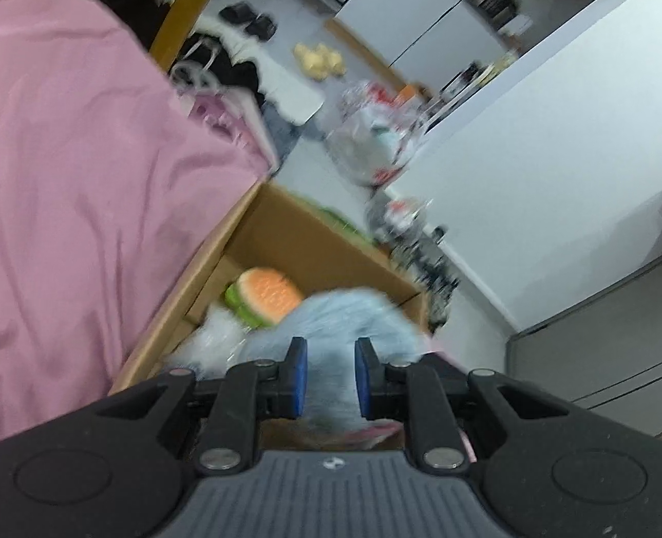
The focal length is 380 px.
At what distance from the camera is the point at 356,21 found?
196.8cm

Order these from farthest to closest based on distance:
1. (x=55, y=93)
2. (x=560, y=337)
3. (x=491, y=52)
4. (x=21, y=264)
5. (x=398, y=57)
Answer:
(x=398, y=57) > (x=491, y=52) > (x=560, y=337) > (x=55, y=93) > (x=21, y=264)

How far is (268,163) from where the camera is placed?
101.0 centimetres

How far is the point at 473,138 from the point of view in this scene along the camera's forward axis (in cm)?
113.2

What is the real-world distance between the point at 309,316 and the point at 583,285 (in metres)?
1.542

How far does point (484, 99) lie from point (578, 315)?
934 mm

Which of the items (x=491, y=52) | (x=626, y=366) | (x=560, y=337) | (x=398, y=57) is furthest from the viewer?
(x=398, y=57)

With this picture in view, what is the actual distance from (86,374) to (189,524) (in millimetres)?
207

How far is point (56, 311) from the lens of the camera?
0.201 m

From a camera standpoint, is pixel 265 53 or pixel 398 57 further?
pixel 398 57

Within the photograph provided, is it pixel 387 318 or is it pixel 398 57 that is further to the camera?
pixel 398 57

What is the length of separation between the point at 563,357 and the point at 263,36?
6.015 ft

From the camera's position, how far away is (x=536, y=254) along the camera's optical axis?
4.273ft

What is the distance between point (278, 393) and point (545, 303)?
63.32 inches

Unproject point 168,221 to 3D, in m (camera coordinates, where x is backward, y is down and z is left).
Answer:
(-0.288, -0.038, 0.132)

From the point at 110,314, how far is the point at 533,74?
1200 mm

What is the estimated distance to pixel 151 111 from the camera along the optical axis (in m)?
0.313

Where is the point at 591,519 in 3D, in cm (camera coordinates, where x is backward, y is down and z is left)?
(-3.8, 3.9, -4.0)

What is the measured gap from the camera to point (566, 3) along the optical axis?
1.722 m

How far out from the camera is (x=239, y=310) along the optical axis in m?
0.271

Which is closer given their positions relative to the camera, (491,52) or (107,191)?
(107,191)

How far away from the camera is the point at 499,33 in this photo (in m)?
1.770

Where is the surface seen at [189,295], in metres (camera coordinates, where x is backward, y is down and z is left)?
(-0.215, 0.016, 0.084)
